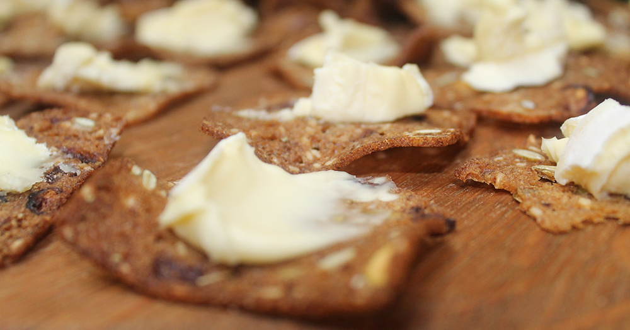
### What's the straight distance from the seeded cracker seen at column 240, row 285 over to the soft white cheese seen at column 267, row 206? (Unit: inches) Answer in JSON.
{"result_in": 0.5}

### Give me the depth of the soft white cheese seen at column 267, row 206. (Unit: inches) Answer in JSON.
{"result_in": 3.8}

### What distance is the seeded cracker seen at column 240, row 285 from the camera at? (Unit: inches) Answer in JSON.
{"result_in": 3.5}

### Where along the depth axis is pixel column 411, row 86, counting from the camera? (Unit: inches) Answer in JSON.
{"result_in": 5.1}

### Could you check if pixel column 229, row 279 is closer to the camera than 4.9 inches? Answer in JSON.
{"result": true}

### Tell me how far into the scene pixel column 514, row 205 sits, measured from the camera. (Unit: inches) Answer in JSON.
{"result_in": 4.4}

